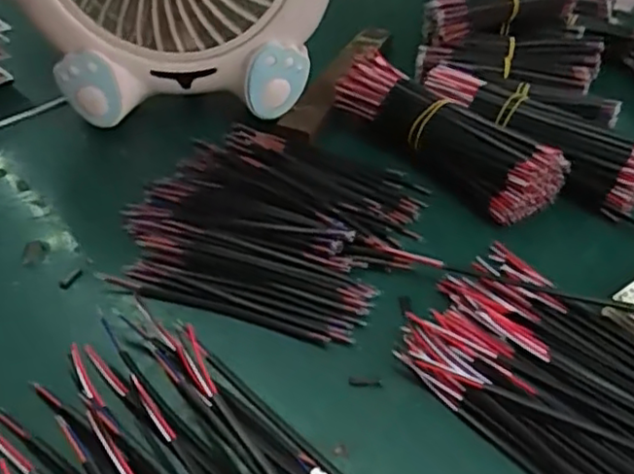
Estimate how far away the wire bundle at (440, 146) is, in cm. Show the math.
Edge pixels: (337, 80), (556, 198)
Actual size ≈ 18.0 cm
Size in the image = √((556 − 337)² + (198 − 80)²) = 249 px
Focal length ≈ 660 px
Distance = focal length × actual size ÷ size in the image = 660 × 18.0 ÷ 249 = 47.7 cm
